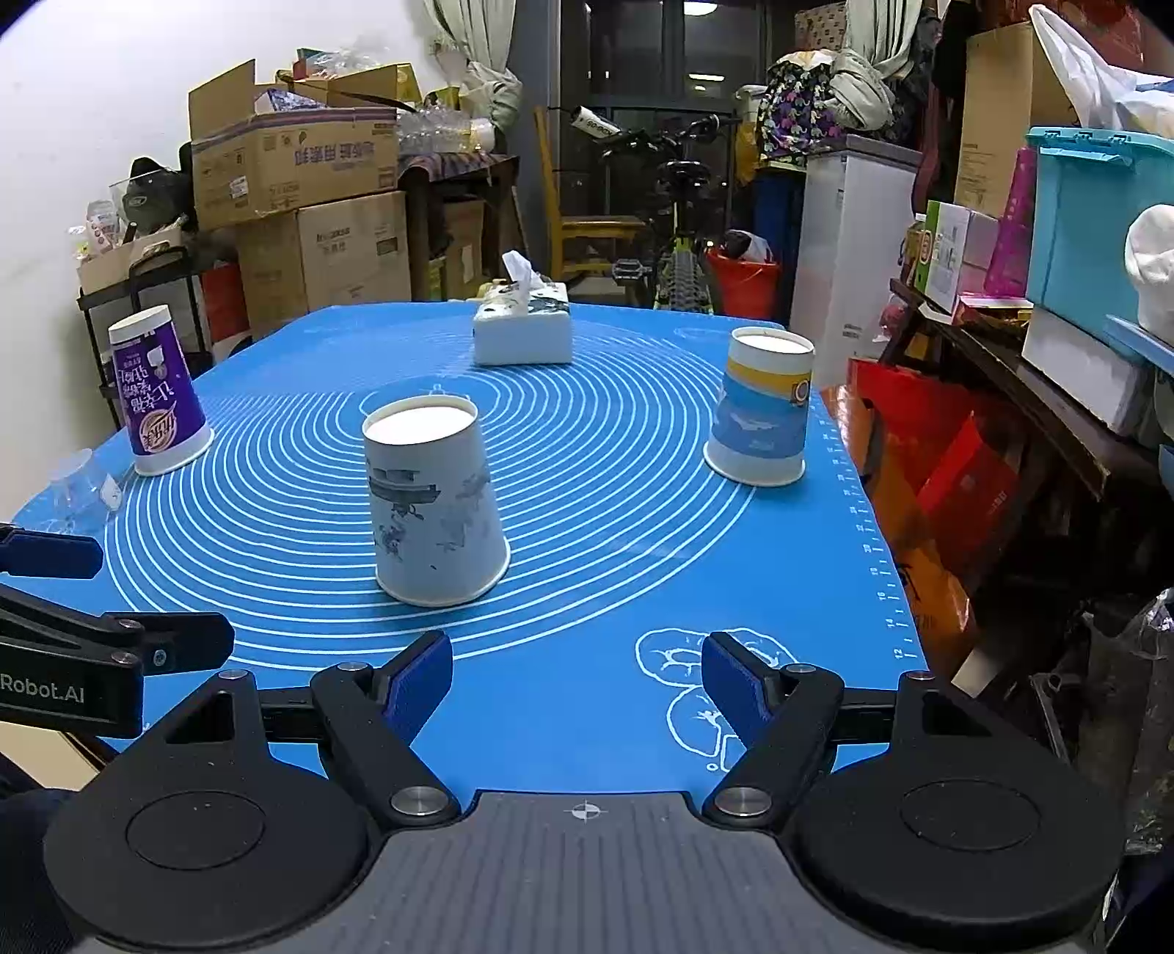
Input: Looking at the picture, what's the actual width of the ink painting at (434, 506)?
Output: roughly 5.5 cm
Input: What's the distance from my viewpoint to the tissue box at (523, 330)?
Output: roughly 47.5 cm
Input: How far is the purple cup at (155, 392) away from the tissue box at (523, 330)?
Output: roughly 32.3 cm
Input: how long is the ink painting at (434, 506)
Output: roughly 9.7 cm
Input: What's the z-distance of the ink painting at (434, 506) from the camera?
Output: roughly 22.0 cm
